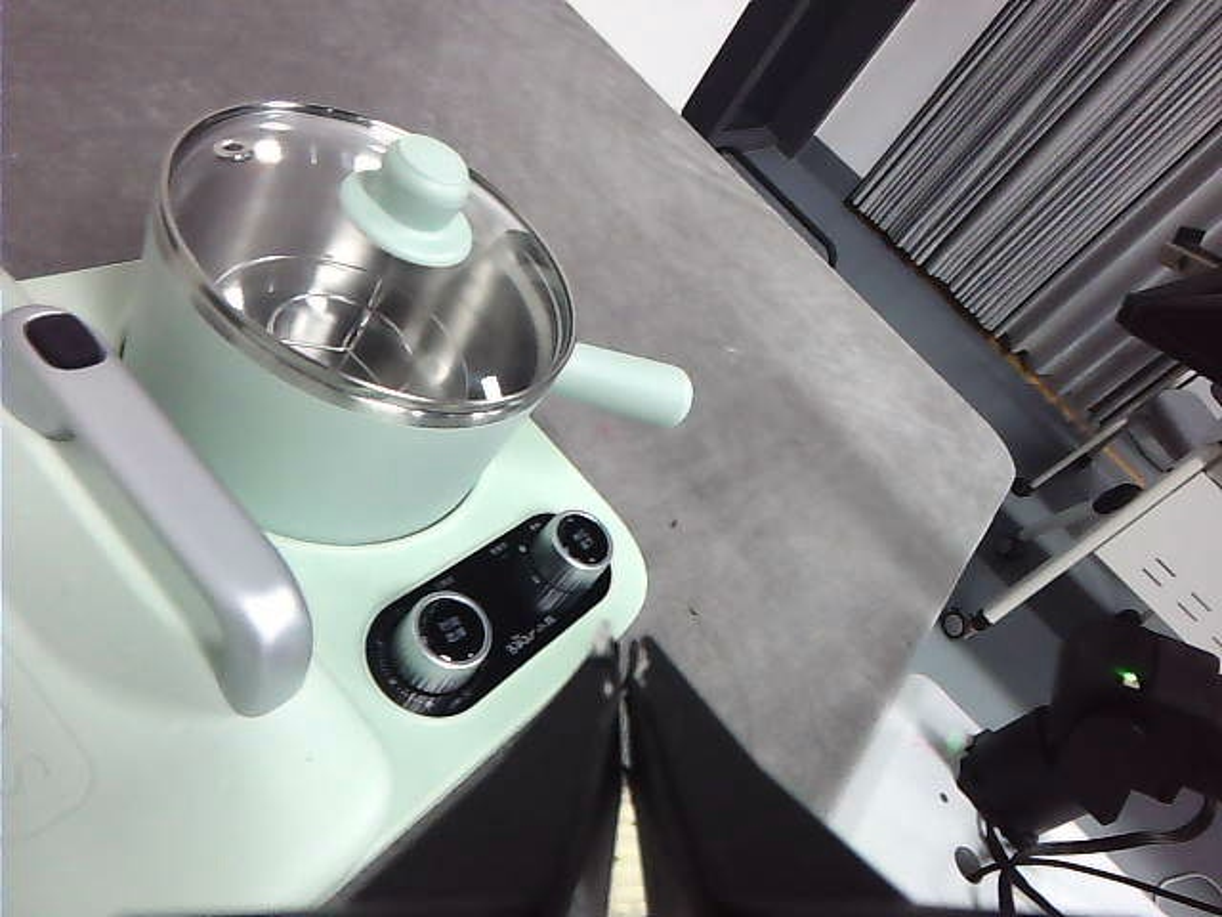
please estimate depth for the green lid knob at (405, 205) -> 11.8 inches
the green lid knob at (405, 205), width -> 1.6 inches
